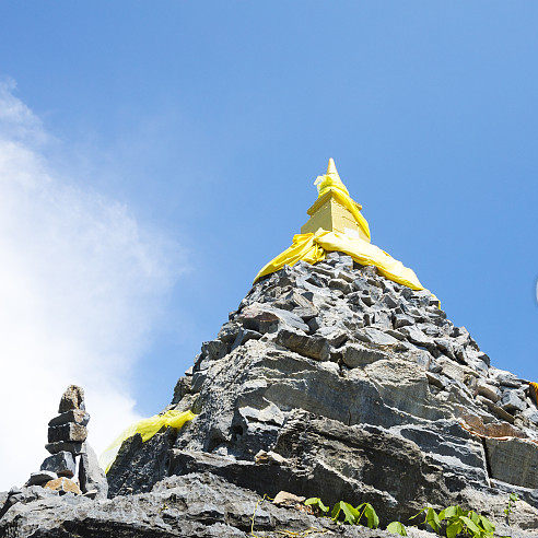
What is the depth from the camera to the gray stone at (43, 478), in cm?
656.6
